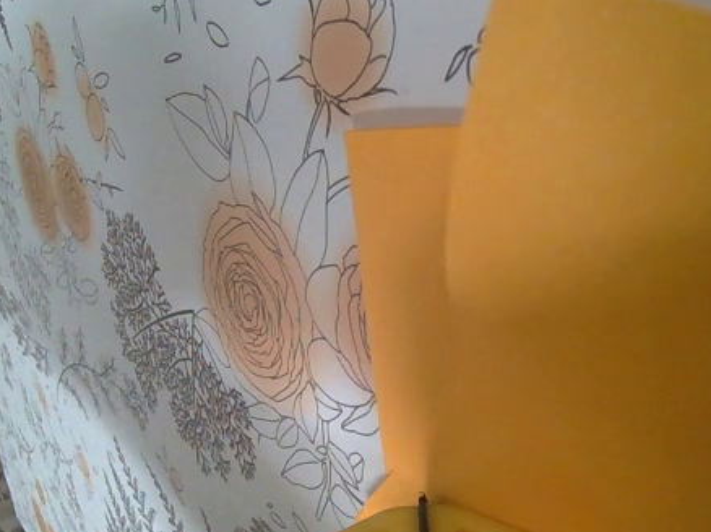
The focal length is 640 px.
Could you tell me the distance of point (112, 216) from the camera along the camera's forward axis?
175mm

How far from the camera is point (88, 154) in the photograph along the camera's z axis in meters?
0.18

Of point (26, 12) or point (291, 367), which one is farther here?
point (26, 12)

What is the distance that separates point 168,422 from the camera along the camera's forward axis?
18.1 cm

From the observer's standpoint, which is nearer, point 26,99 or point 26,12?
point 26,12

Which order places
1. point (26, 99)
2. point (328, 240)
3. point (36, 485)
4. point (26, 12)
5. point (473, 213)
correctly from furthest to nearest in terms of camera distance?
1. point (36, 485)
2. point (26, 99)
3. point (26, 12)
4. point (328, 240)
5. point (473, 213)

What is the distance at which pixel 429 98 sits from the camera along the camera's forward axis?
0.245 ft

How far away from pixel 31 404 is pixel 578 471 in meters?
0.36

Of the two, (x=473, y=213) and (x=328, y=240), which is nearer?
(x=473, y=213)

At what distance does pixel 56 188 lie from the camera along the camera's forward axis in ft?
0.70

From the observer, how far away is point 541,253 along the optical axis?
0.209 feet

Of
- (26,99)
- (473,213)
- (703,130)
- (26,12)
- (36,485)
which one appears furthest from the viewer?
(36,485)

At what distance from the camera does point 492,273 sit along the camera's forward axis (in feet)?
0.23

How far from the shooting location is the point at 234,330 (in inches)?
5.19

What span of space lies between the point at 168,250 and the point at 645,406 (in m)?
0.12

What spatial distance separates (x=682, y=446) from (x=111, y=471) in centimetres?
23.9

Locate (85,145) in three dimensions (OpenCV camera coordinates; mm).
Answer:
(-72, -32, 179)

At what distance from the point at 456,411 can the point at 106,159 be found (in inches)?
4.95

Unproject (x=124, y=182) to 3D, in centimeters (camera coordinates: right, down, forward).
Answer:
(-5.6, -2.0, 16.2)

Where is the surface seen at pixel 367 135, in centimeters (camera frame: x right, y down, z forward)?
(0.2, -1.7, 8.3)

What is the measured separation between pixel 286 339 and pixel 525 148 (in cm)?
6.5

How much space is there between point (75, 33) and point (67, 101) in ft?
0.08

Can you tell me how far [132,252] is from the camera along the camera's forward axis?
170mm
